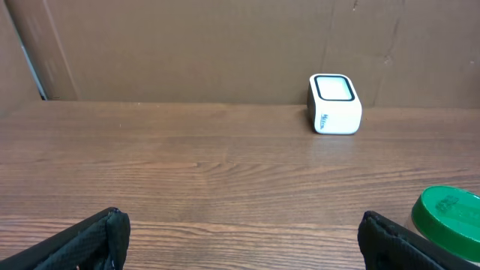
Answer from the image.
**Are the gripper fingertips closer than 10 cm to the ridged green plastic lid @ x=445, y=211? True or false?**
False

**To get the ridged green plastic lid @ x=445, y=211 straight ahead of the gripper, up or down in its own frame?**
Down

